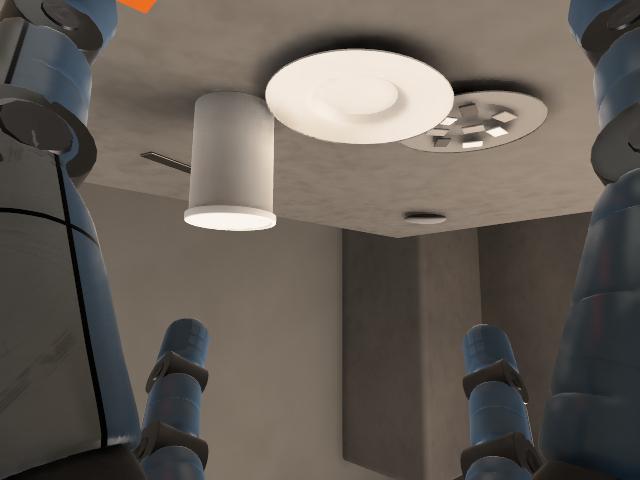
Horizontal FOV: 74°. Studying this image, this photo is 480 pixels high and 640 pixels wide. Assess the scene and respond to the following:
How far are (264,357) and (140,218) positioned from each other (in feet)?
2.416

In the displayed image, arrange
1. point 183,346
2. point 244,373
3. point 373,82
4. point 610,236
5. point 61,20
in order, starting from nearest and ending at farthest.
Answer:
point 610,236 < point 61,20 < point 183,346 < point 373,82 < point 244,373

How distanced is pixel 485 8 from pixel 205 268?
1.431 metres

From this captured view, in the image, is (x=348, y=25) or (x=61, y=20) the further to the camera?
(x=348, y=25)

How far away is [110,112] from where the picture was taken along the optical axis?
52.9 centimetres

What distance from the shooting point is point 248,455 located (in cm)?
165.8

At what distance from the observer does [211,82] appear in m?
0.456

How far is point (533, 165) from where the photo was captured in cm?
71.6

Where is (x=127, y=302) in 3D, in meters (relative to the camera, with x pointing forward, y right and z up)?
(1.418, -0.639, -0.208)

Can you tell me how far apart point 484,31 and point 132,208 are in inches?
53.06

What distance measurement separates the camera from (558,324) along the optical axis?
209.5 centimetres

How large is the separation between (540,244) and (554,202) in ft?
4.510

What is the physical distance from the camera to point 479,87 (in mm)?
462

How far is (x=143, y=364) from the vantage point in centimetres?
143.1

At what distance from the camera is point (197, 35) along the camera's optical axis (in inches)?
14.83

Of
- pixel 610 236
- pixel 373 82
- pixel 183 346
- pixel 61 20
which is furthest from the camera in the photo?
pixel 373 82

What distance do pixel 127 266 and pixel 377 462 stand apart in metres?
1.306

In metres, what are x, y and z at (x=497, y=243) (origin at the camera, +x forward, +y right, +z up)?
(2.367, 0.984, -0.019)

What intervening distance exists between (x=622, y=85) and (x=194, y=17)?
36.0cm

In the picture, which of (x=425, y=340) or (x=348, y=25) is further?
(x=425, y=340)

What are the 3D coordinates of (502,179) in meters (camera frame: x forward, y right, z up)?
(0.795, 0.340, 0.113)

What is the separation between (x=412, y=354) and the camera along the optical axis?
1760 mm

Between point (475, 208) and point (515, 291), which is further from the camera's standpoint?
point (515, 291)
